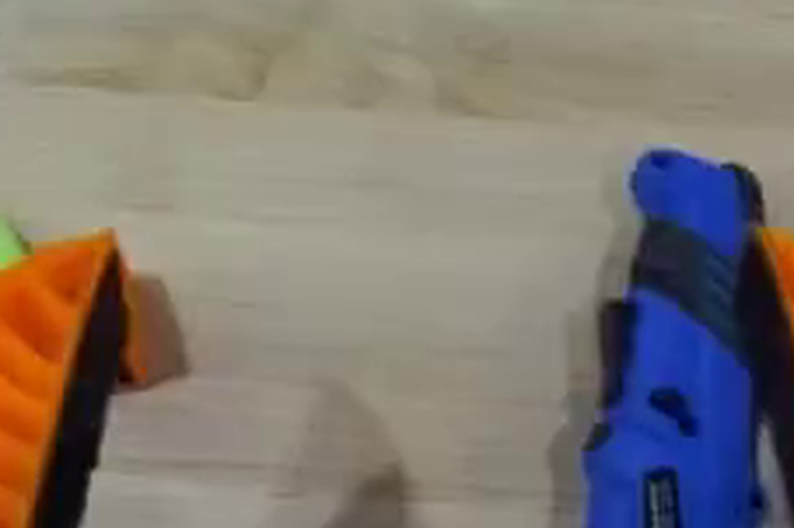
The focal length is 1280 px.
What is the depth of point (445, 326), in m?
0.426
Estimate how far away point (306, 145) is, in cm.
45.3
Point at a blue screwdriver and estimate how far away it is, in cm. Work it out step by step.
Pixel: (673, 494)
Opposite edges: (589, 487), (763, 505)
Apparent size = √((763 − 589)² + (505 − 487)²) = 175 px
Physical size ≈ 5.1 cm
Depth = focal length × physical size / apparent size = 1280 × 5.1 / 175 = 37.3 cm
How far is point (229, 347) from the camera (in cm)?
42.4
